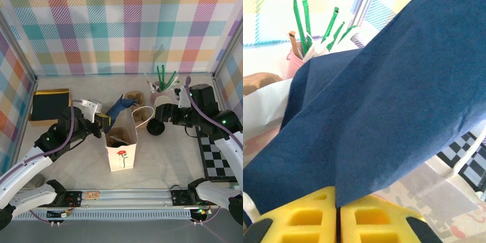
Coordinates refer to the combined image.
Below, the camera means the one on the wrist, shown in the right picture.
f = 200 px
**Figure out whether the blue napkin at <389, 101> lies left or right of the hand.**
Right.

